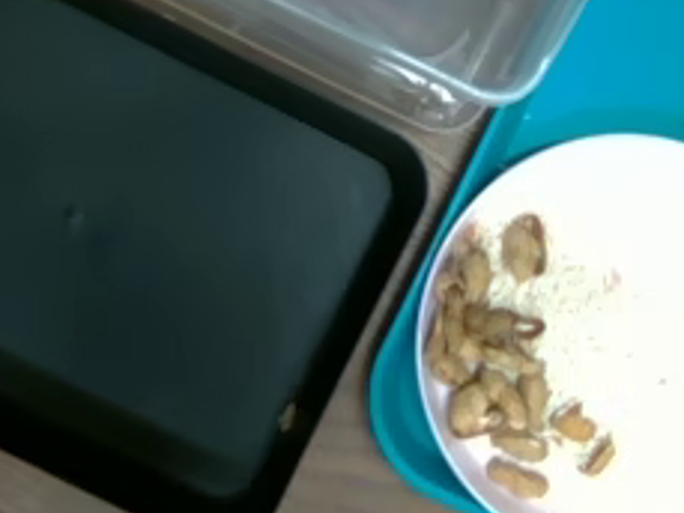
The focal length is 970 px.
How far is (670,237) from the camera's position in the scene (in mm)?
442

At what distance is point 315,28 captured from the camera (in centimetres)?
37.1

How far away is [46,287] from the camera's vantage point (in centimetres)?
43.2

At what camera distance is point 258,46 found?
0.43 m

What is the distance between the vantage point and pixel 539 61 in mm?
344

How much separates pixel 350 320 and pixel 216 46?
0.448ft

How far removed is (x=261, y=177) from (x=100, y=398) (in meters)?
0.12

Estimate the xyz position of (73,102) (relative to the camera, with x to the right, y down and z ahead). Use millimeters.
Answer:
(-120, -69, 429)

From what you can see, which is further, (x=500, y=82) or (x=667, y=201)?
(x=667, y=201)

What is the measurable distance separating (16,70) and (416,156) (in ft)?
0.60

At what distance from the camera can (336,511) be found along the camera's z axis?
0.45 meters

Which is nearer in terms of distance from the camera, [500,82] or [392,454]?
[500,82]

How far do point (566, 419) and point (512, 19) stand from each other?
18.0cm

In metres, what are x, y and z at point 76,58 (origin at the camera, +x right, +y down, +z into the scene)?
(-0.119, -0.089, 0.428)

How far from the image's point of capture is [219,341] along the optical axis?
43.7cm

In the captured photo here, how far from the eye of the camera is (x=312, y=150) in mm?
436

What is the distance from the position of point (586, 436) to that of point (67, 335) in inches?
9.21

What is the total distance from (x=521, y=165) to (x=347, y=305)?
9.9cm

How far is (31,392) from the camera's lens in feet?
1.42

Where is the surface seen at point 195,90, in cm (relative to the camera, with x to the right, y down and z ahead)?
(-6.6, -7.5, 43.1)

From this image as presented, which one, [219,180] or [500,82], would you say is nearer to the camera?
[500,82]
